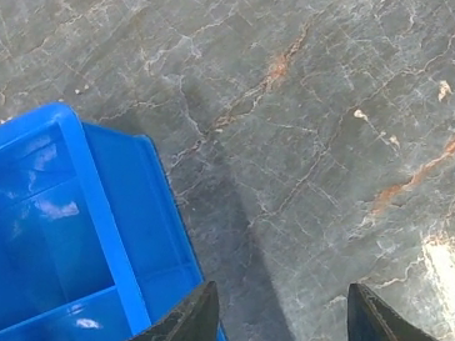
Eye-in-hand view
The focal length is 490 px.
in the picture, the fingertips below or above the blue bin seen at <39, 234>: below
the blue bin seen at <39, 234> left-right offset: left by 0.164 m
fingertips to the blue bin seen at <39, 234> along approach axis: 0.126 m
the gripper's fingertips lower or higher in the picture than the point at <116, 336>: higher
